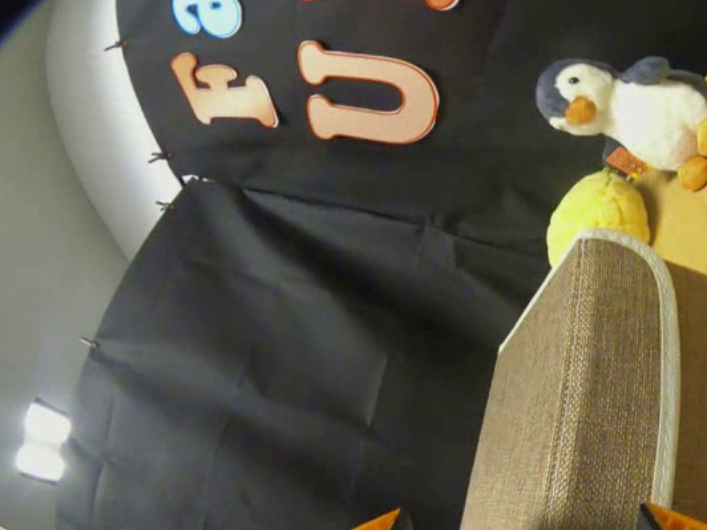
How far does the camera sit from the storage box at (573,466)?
122mm
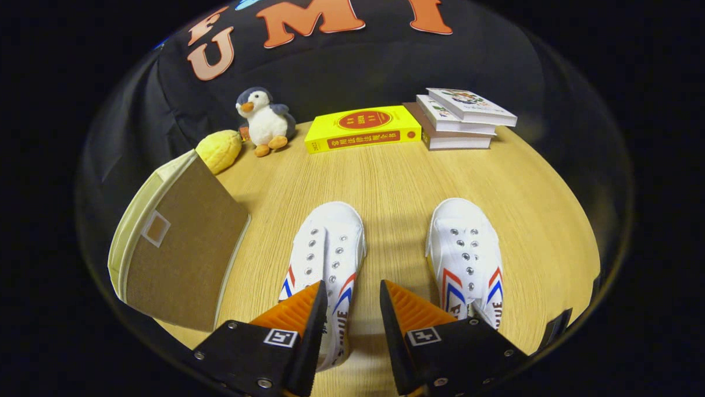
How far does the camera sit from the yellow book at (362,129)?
402mm
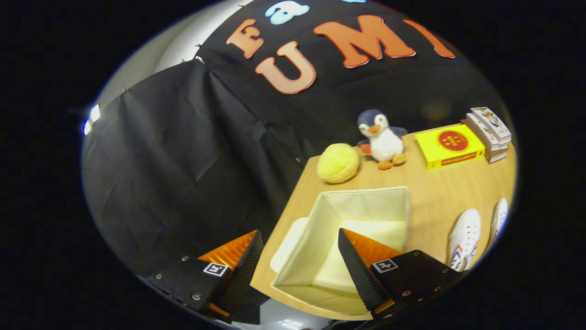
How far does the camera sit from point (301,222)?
505mm
